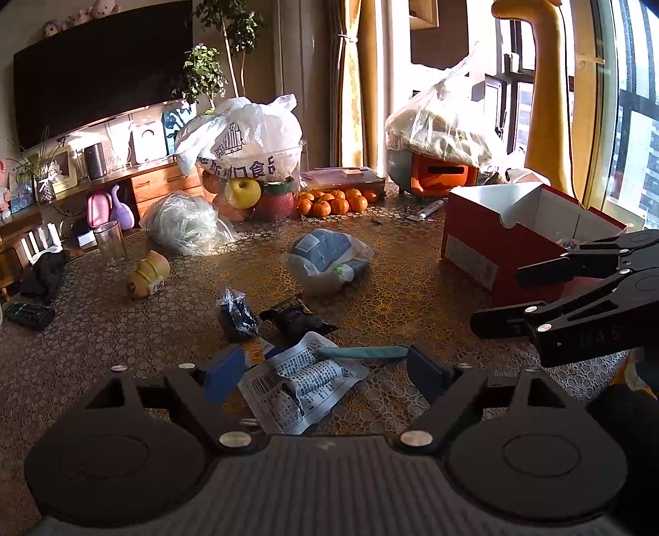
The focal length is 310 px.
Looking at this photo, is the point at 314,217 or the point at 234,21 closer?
the point at 314,217

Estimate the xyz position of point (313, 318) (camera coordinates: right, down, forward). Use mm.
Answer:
(-13, 44, 307)

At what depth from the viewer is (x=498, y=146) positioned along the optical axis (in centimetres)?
58.5

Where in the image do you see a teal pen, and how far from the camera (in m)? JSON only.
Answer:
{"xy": [358, 352], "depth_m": 0.276}

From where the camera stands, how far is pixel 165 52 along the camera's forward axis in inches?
48.15

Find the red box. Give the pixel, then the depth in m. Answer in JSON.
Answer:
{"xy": [486, 243], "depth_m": 0.357}

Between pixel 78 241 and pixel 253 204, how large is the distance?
1499 mm

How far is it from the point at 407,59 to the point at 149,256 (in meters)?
1.730

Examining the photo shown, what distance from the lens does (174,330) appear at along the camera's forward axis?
334 millimetres

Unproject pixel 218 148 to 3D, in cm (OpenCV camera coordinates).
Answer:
(-18.2, -21.2, 46.8)

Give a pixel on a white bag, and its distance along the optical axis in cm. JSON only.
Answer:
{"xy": [247, 165], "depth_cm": 48.9}

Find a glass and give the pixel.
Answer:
[109, 243]

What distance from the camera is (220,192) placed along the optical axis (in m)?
0.537

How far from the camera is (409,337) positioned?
12.45 inches

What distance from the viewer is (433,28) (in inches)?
69.47

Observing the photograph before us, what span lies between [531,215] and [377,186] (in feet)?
1.144

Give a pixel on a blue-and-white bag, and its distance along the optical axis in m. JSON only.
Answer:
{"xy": [325, 259], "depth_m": 0.394}

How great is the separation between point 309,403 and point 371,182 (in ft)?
1.789

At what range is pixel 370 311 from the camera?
35.6cm

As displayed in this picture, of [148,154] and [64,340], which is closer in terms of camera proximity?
[64,340]

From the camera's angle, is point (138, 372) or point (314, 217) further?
point (314, 217)

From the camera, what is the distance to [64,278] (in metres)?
0.441

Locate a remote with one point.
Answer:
[29, 315]
